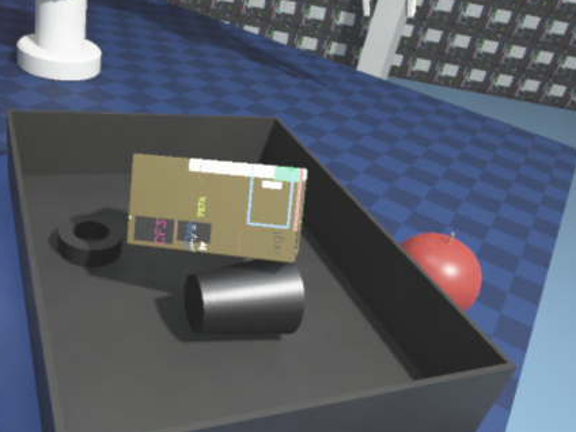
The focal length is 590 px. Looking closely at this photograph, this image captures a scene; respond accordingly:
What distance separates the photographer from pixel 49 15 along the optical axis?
0.811 m

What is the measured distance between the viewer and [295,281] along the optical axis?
0.452 metres

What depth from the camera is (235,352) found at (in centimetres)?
45.7

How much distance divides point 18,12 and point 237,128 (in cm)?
65.1

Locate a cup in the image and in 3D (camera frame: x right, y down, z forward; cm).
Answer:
(245,299), at (-3.2, 6.2, 43.5)

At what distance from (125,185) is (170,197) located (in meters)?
0.211

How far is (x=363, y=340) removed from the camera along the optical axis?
0.507 meters

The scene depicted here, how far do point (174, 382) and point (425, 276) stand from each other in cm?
21.4

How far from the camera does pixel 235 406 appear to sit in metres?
0.411

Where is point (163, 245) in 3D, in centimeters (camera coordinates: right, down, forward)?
(-9.4, 2.2, 44.1)

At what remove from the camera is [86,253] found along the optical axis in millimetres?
491

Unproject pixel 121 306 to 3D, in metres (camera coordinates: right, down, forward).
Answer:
(-0.136, 0.074, 0.468)

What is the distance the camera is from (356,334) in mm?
511

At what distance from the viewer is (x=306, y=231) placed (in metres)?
0.636

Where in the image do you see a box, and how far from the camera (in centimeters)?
(216,207), 43.6 centimeters
